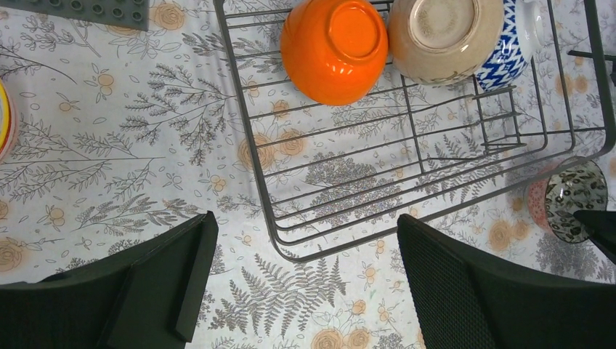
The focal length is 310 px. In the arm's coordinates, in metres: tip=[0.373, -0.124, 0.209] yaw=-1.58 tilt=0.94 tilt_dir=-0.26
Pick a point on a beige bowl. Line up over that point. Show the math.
Beige bowl: pixel (443, 30)
Where the gripper would land: (247, 199)
Offset right in the picture ≈ 0.160 m
Offset up in the picture ≈ 0.156 m
Picture right, in the arm's axes = (cos(yaw), sin(yaw)) = (cos(-1.58), sin(-1.58)) = (-0.009, -1.000)
Picture up, in the arm's axes = (-sin(yaw), cos(yaw)) = (1.000, -0.009)
Move = offset right · picture right + offset up · picture up = 0.160 · (-0.009, -1.000) + 0.156 · (1.000, -0.009) = (0.155, -0.161) m
New position = tip + move = (0.373, -0.124) + (0.155, -0.161) = (0.528, -0.285) m
Length of the move = √(0.155² + (-0.161)²) = 0.223 m
Lined up before moving (within 0.02 m)? 0.223 ≥ 0.02, so no
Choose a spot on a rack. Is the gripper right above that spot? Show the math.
Rack: pixel (381, 156)
Where the gripper would land: (247, 199)
Offset right in the picture ≈ 0.164 m
Offset up in the picture ≈ 0.052 m
Picture right, in the arm's axes = (cos(yaw), sin(yaw)) = (cos(-1.58), sin(-1.58)) = (-0.009, -1.000)
Picture up, in the arm's axes = (-sin(yaw), cos(yaw)) = (1.000, -0.009)
Move = offset right · picture right + offset up · picture up = 0.164 · (-0.009, -1.000) + 0.052 · (1.000, -0.009) = (0.051, -0.164) m
New position = tip + move = (0.373, -0.124) + (0.051, -0.164) = (0.424, -0.288) m
Length of the move = √(0.051² + (-0.164)²) = 0.172 m
Lined up (within 0.02 m)? 0.172 ≥ 0.02, so no
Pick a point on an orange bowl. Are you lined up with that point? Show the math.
Orange bowl: pixel (334, 30)
Where the gripper would land: (247, 199)
Offset right in the picture ≈ 0.065 m
Offset up in the picture ≈ 0.155 m
Picture right, in the arm's axes = (cos(yaw), sin(yaw)) = (cos(-1.58), sin(-1.58)) = (-0.009, -1.000)
Picture up, in the arm's axes = (-sin(yaw), cos(yaw)) = (1.000, -0.009)
Move = offset right · picture right + offset up · picture up = 0.065 · (-0.009, -1.000) + 0.155 · (1.000, -0.009) = (0.154, -0.066) m
New position = tip + move = (0.373, -0.124) + (0.154, -0.066) = (0.527, -0.190) m
Length of the move = √(0.154² + (-0.066)²) = 0.168 m
Lined up (within 0.02 m)? 0.168 ≥ 0.02, so no
